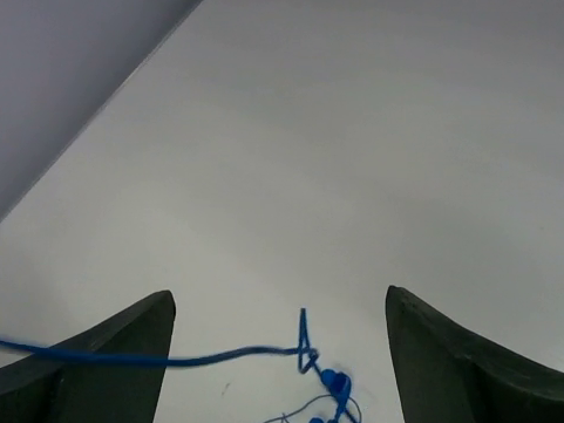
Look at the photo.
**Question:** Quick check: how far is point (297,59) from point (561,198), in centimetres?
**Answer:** 32

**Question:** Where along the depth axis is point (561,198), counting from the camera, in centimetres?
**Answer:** 32

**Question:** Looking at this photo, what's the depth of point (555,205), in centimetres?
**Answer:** 32

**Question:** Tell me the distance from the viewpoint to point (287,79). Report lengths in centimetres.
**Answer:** 51

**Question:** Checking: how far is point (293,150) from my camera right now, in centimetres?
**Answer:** 46

